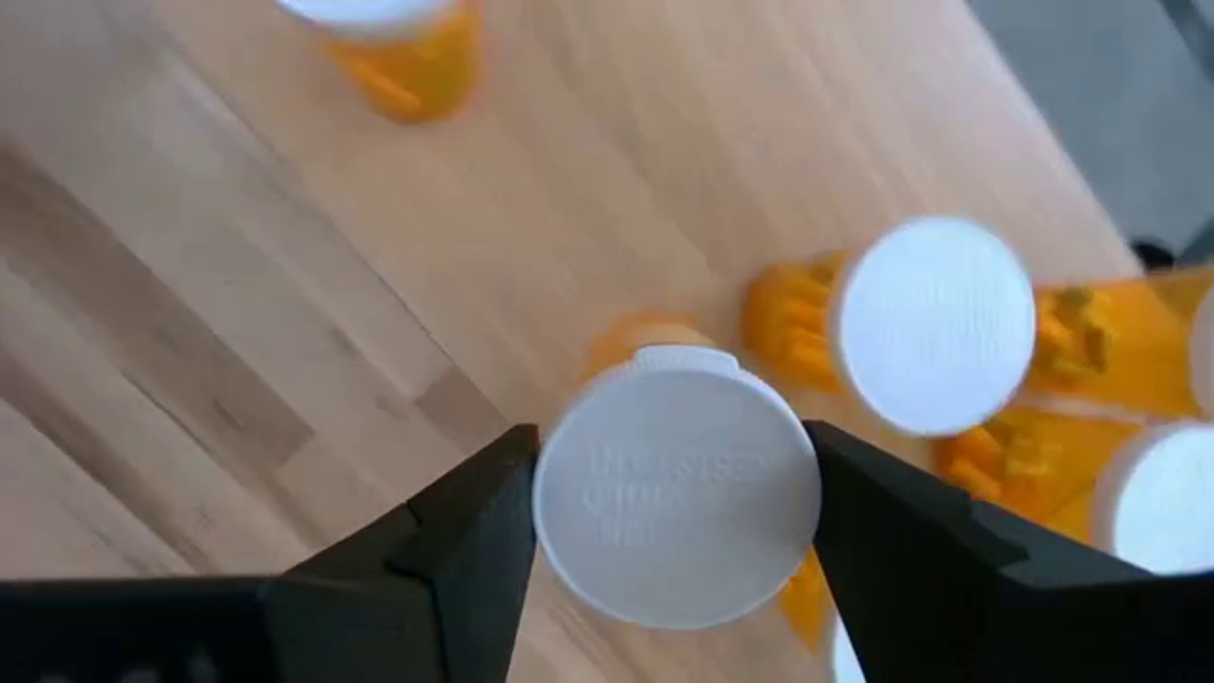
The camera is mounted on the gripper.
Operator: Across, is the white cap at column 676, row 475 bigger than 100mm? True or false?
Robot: false
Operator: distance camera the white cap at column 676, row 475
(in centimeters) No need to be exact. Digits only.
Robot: 9
